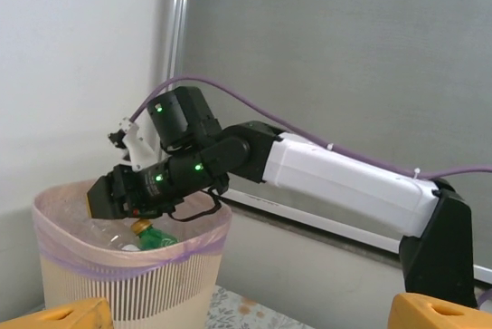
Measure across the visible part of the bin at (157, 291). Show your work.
True size ≈ 24.2 cm
Opposite edges: (43, 279), (208, 308)
Size in the image = √((208 − 43)² + (308 − 279)²) = 168 px
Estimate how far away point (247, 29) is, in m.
0.831
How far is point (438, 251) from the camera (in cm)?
34.9
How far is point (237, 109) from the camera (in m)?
0.890
